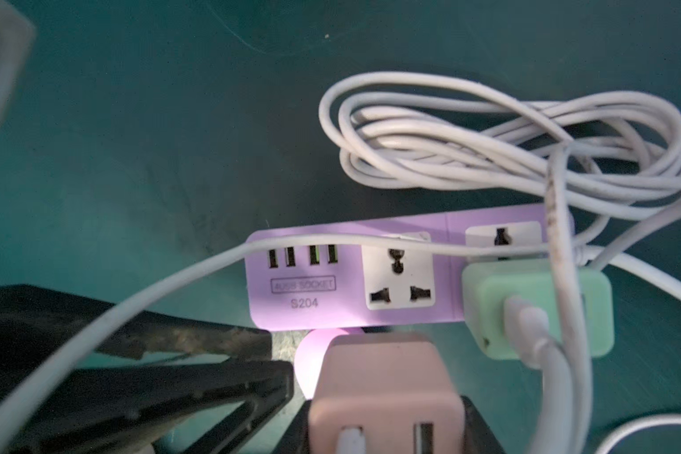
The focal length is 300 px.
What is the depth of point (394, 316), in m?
0.144
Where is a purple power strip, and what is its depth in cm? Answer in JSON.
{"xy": [307, 287], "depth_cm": 14.8}
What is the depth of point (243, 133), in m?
0.183
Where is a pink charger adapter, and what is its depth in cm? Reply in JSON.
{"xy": [384, 390], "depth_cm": 8.6}
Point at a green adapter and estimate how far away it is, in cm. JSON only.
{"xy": [496, 279], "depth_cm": 10.9}
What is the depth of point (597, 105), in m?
0.148
